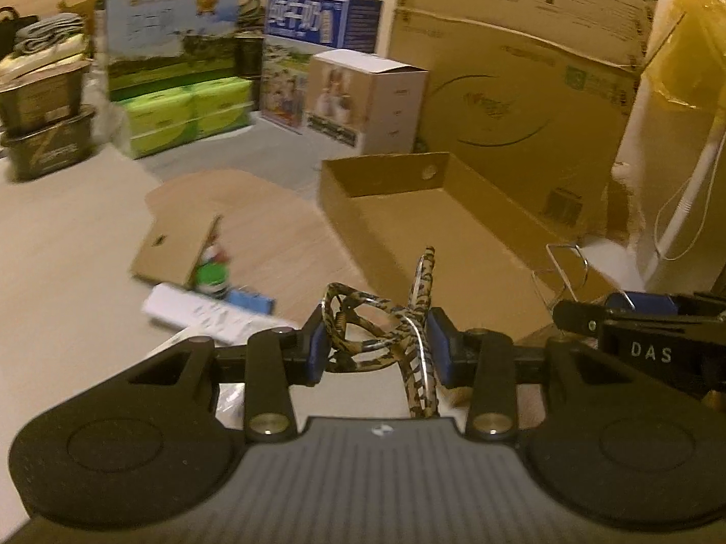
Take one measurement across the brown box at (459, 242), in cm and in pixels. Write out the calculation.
Real size: about 33.0 cm
Endpoints: (320, 185), (561, 285)
Size in pixels = sqrt((561 - 320)^2 + (285 - 185)^2) = 261 px
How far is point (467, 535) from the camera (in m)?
0.036
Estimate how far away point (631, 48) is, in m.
0.377
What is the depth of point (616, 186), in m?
0.758
